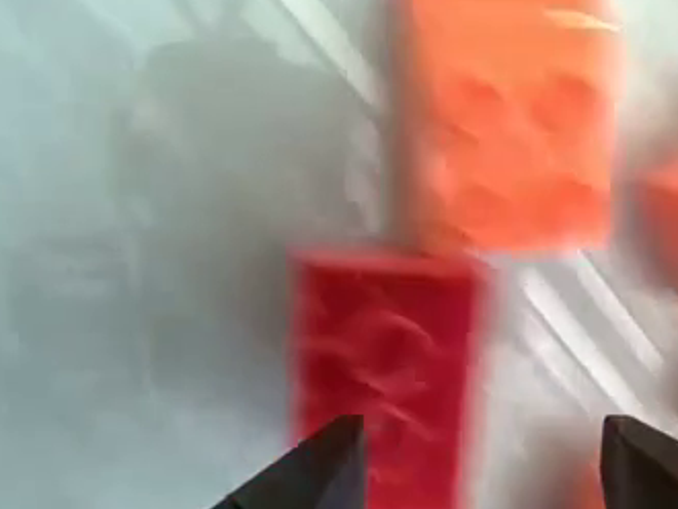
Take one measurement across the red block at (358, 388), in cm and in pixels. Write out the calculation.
Actual span: about 3.0 cm
Opposite edges: (295, 385), (469, 394)
Span in the image = sqrt((469 - 295)^2 + (394 - 385)^2) = 174 px
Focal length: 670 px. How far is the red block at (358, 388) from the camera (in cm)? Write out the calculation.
Distance from the camera = focal length * actual span / span in the image = 670 * 3.0 / 174 = 11.6 cm
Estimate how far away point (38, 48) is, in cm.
11.1
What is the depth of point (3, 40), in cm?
11.0
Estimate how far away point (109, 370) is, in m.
0.126
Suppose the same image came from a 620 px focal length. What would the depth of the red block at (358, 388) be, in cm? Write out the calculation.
Distance from the camera = focal length * actual span / span in the image = 620 * 3.0 / 174 = 10.7 cm
